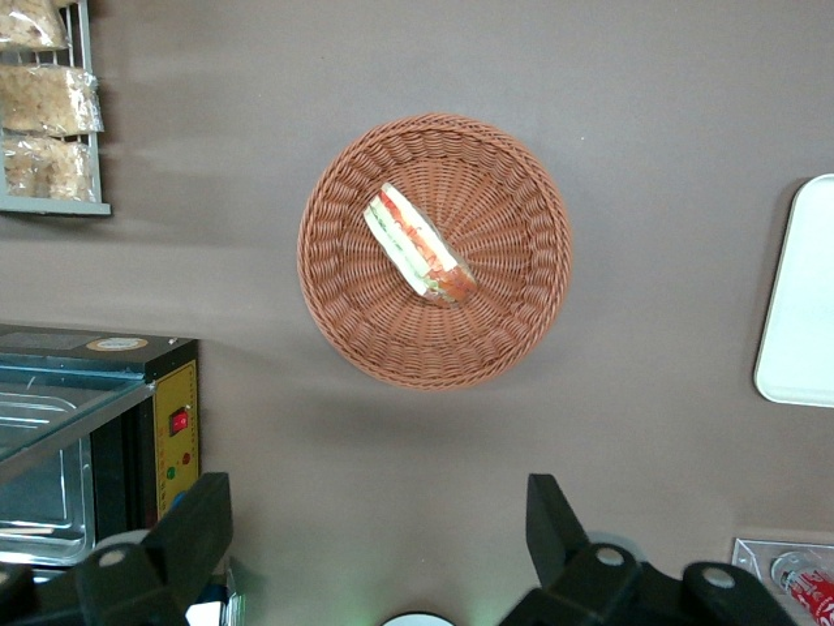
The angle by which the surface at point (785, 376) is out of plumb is 90 degrees.
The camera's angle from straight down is 10 degrees.
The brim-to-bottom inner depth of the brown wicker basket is 1.7 in.
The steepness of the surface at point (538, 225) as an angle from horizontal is 62 degrees.
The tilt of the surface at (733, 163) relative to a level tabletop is 0 degrees.
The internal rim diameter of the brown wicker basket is 10.8 in.
